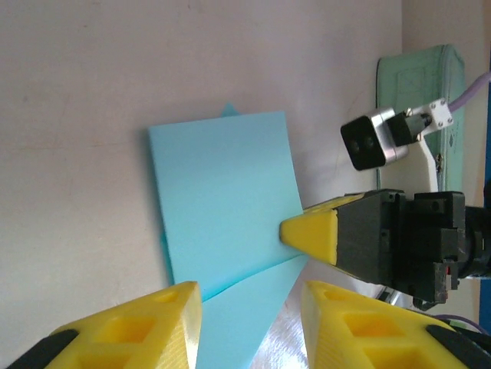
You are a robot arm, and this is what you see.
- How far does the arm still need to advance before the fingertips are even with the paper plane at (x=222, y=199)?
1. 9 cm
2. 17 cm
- 1
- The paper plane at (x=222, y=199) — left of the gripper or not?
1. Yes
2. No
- 1
